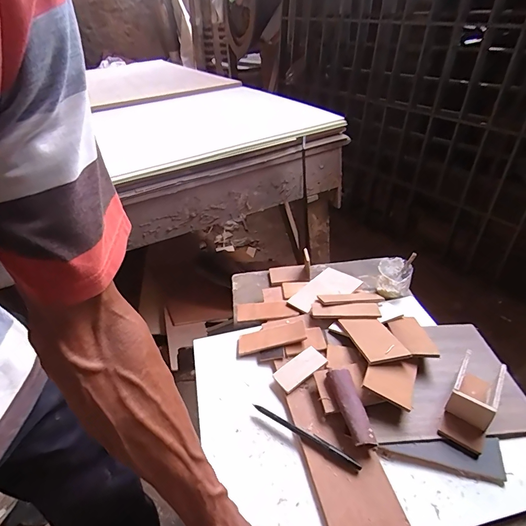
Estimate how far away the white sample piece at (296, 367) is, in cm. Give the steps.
Edges: (279, 385), (319, 352)
Actual size: about 7.7 cm
Apparent size = sqrt((319 - 279)^2 + (385 - 352)^2) = 52 px
Focal length: about 360 px
Depth = focal length * actual size / apparent size = 360 * 7.7 / 52 = 53.3 cm
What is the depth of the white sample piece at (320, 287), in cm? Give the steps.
Edges: (288, 303), (350, 275)
Actual size: about 13.1 cm
Apparent size = sqrt((350 - 288)^2 + (303 - 275)^2) = 68 px
Depth = focal length * actual size / apparent size = 360 * 13.1 / 68 = 69.4 cm
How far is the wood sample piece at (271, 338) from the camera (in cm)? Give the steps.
Edges: (237, 346), (305, 329)
Actual size: about 11.6 cm
Apparent size = sqrt((305 - 237)^2 + (346 - 329)^2) = 70 px
Depth = focal length * actual size / apparent size = 360 * 11.6 / 70 = 59.7 cm
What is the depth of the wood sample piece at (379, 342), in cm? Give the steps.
Edges: (338, 320), (410, 356)
Actual size: about 12.2 cm
Apparent size = sqrt((410 - 338)^2 + (356 - 320)^2) = 80 px
Depth = focal length * actual size / apparent size = 360 * 12.2 / 80 = 54.9 cm
